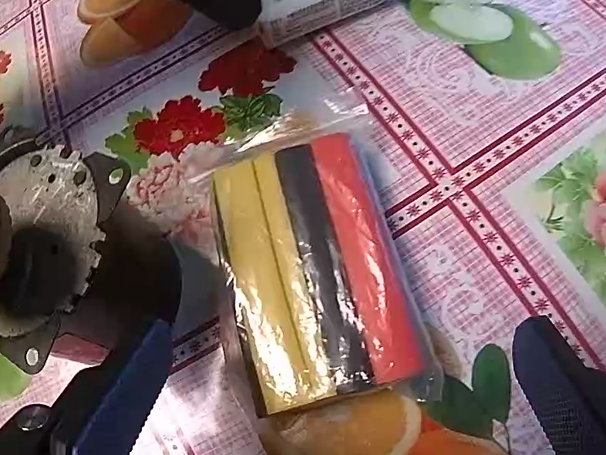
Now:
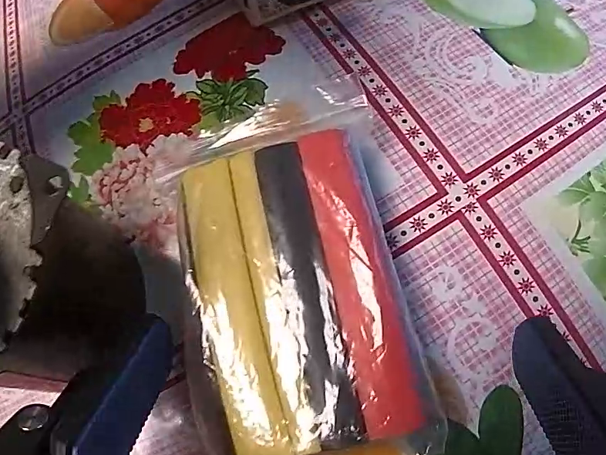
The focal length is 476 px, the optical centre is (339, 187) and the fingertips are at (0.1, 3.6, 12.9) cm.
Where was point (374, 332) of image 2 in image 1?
[378, 296]
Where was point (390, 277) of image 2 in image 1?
[391, 254]
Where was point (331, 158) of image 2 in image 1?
[339, 157]
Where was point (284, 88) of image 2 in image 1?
[296, 101]
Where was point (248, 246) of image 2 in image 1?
[272, 229]
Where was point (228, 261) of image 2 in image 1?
[256, 242]
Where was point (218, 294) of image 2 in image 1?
[248, 268]
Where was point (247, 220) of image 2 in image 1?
[271, 209]
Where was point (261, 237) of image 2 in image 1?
[283, 221]
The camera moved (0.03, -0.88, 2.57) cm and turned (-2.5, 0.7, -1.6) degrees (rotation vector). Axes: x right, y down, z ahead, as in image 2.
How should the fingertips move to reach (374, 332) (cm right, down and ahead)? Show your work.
Match in image 1: (378, 296)
Lens distortion: small
Corrected for the turn = (378, 296) rotated by (2.5, -0.7, 1.6) degrees = (369, 275)
Shift in y = 275 - 332 = -57 px
Pixels from centre = 275 - 187 = 88 px
Depth = (focal length * move down - pixels from centre * move ahead) / shift = (476 * (-0.88) - 88 * 2.57) / (-57) = (-418.88 - 226.16) / (-57) = -645.04 / (-57) = 11.3 cm
Right of the camera: about 0.9 cm
Down from the camera: about 3.6 cm
From the fingertips = (right, down, depth) - fingertips = (0.9, 3.6, 11.3) - (0.1, 3.6, 12.9) = (0.8, 0.0, -1.6) cm
Between the fingers? yes
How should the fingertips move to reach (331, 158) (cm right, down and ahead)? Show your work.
Match in image 1: (339, 157)
Lens distortion: small
Corrected for the turn = (339, 157) rotated by (2.5, -0.7, 1.6) degrees = (334, 136)
Shift in y = 136 - 158 = -22 px
Pixels from centre = 136 - 187 = -51 px
Depth = (focal length * move down - pixels from centre * move ahead) / shift = (476 * (-0.88) - (-51) * 2.57) / (-22) = (-418.88 - (-131.07)) / (-22) = -287.81 / (-22) = 13.1 cm
Right of the camera = (x - centre x) * depth / focal length = (331 - 339) * 13.1 / 476 = -0.2 cm
Down from the camera = (y - centre y) * depth / focal length = (158 - 187) * 13.1 / 476 = -0.8 cm
From the fingertips = (right, down, depth) - fingertips = (-0.2, -0.8, 13.1) - (0.1, 3.6, 12.9) = (-0.3, -4.4, 0.2) cm
Between the fingers? no
